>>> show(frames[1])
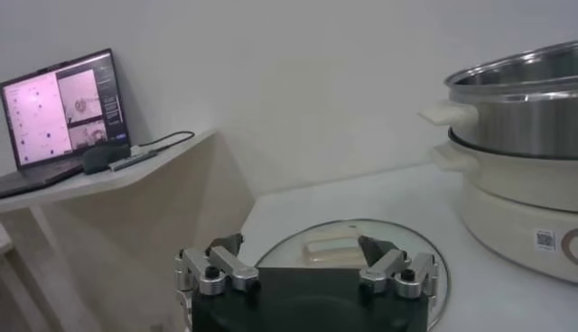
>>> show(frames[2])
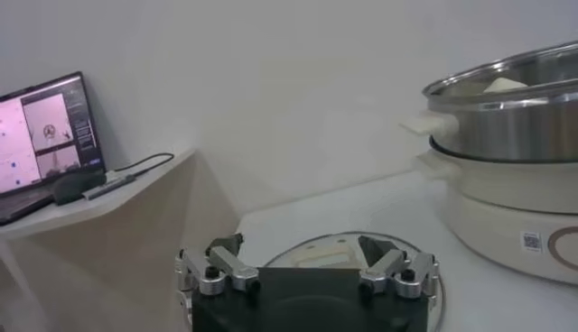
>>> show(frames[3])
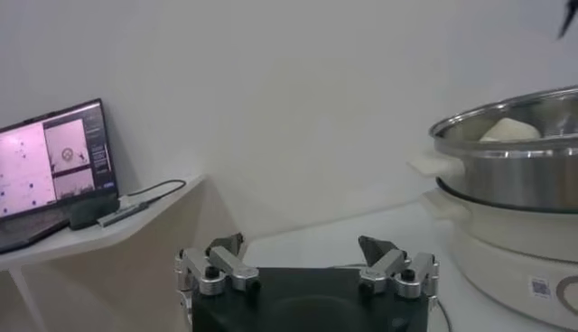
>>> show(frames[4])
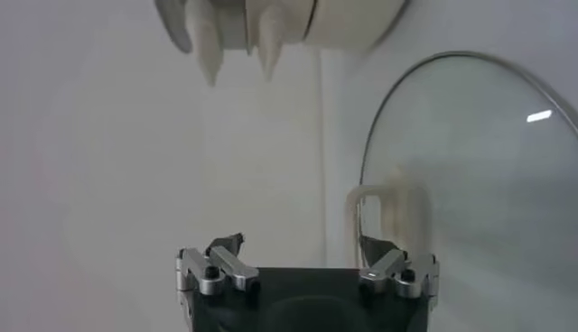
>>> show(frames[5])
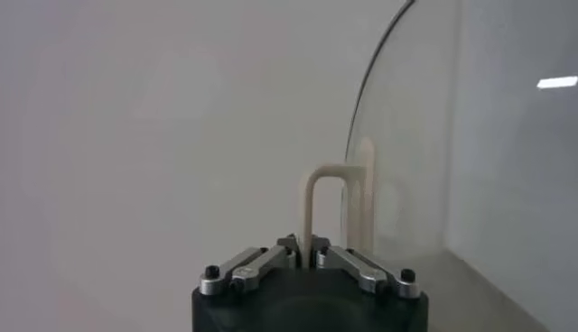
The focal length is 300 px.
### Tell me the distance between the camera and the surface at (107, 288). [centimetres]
53.2

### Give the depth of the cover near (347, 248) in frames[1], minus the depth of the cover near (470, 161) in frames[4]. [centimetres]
21.8

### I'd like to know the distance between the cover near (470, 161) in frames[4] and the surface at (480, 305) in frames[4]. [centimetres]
9.7

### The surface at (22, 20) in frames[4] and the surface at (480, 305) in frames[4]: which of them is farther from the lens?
surface at (22, 20) in frames[4]

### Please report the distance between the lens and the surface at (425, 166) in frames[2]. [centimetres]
39.7

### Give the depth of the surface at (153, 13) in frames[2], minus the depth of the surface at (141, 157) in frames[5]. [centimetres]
13.5

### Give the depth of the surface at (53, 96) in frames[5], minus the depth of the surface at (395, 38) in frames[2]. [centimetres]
-10.7

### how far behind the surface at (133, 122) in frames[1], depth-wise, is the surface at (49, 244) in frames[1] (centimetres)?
19.2

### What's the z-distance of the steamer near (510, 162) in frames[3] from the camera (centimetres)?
29.2

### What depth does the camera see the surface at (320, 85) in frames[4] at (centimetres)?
58.6

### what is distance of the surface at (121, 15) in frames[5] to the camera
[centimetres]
51.3

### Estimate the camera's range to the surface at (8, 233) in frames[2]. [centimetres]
43.5

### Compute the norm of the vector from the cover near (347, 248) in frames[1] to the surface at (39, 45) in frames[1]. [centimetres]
90.9

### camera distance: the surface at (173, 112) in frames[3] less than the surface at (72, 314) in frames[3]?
Yes.

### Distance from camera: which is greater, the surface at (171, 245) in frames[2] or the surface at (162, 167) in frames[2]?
surface at (171, 245) in frames[2]

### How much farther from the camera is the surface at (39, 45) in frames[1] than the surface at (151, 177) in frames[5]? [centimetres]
23.9

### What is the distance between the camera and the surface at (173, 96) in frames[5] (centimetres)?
50.9

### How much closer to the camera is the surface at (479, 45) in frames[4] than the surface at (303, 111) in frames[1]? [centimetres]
51.6

